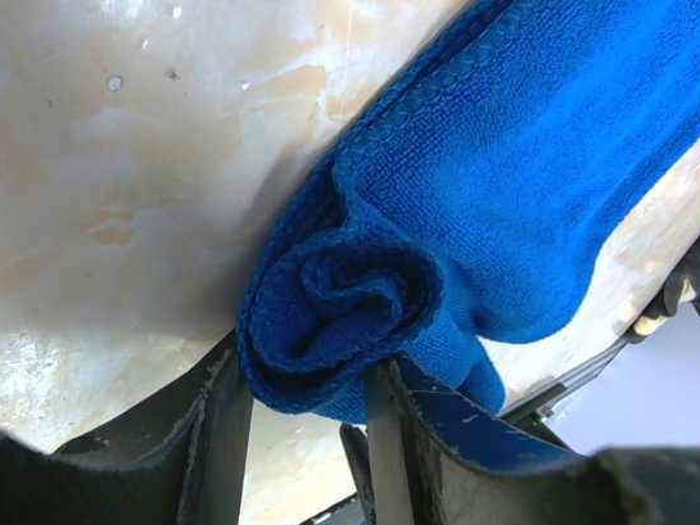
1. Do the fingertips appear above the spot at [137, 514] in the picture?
yes
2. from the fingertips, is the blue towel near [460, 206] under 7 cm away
yes
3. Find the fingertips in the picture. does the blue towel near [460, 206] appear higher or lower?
higher
